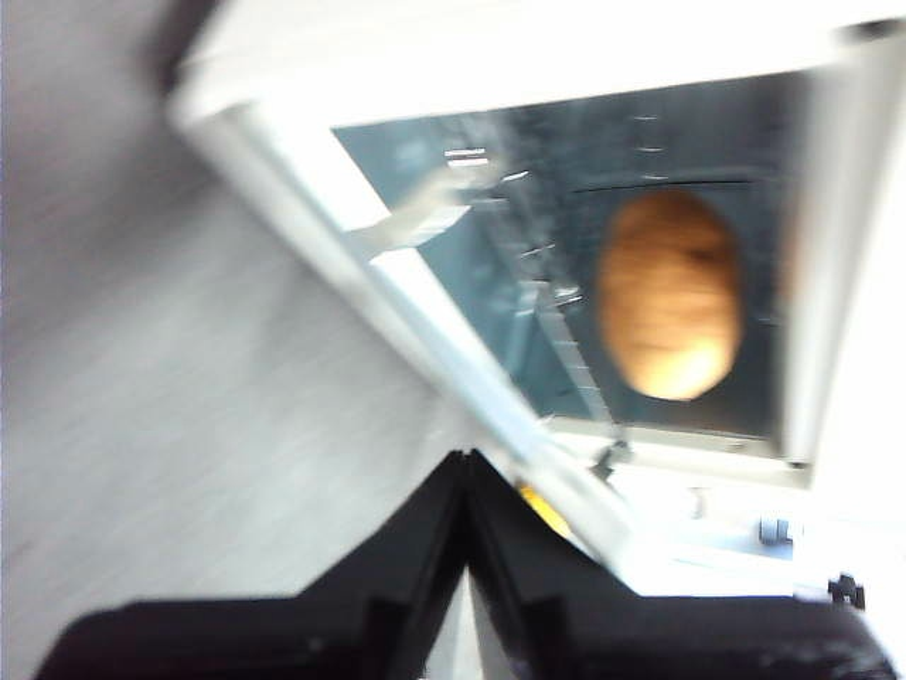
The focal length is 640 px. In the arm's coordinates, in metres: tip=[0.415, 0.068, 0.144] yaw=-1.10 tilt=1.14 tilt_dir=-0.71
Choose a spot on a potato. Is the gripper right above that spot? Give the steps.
Potato: pixel (668, 293)
Where the gripper would land: (39, 447)
Error right in the image ≈ 0.155 m
Error up in the image ≈ 0.048 m
Image right, in the arm's axes = (cos(yaw), sin(yaw)) = (cos(-1.10), sin(-1.10)) = (0.454, -0.891)
Image up, in the arm's axes = (-sin(yaw), cos(yaw)) = (0.891, 0.454)
Move = error right × image right + error up × image up = 0.155 × (0.454, -0.891) + 0.048 × (0.891, 0.454) = (0.113, -0.116) m
Goal = tip + move = (0.415, 0.068) + (0.113, -0.116) = (0.528, -0.048) m
Distance to move = √(0.113² + (-0.116)²) = 0.162 m
Lined up (within 0.02 m)? 0.162 ≥ 0.02, so no
